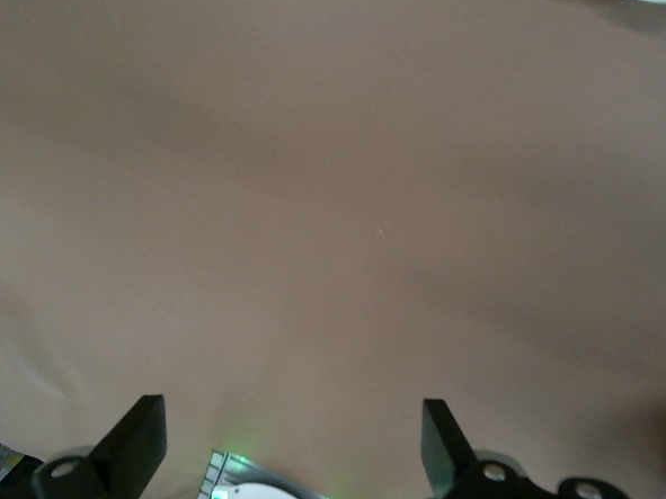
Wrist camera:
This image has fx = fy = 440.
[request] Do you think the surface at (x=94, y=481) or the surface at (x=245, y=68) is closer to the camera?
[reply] surface at (x=94, y=481)
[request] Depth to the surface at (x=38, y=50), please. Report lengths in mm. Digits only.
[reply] 385
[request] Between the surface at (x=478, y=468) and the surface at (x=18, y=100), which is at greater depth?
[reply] surface at (x=18, y=100)
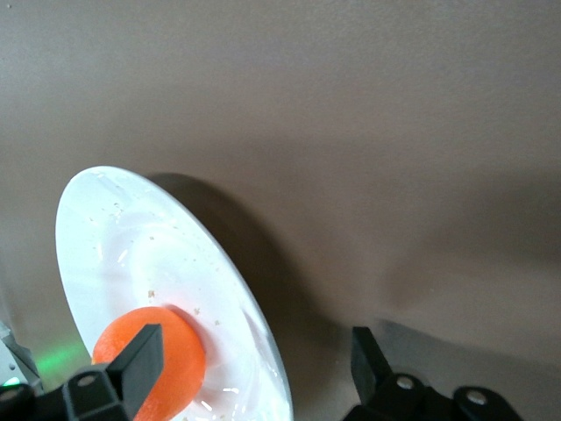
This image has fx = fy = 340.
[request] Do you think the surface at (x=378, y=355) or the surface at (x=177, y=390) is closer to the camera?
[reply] surface at (x=378, y=355)
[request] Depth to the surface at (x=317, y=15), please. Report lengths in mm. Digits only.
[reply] 127
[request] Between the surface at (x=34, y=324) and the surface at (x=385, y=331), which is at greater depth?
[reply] surface at (x=34, y=324)
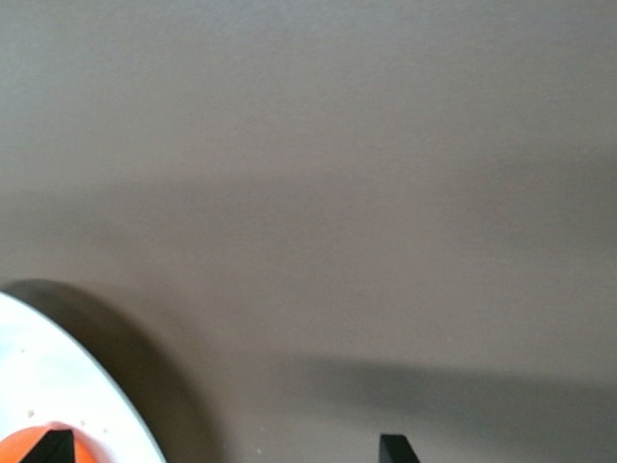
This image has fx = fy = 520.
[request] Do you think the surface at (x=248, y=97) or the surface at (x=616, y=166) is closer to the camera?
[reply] surface at (x=616, y=166)
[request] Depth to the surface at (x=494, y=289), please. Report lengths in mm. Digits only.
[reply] 176
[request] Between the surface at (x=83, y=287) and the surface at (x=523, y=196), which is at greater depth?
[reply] surface at (x=83, y=287)
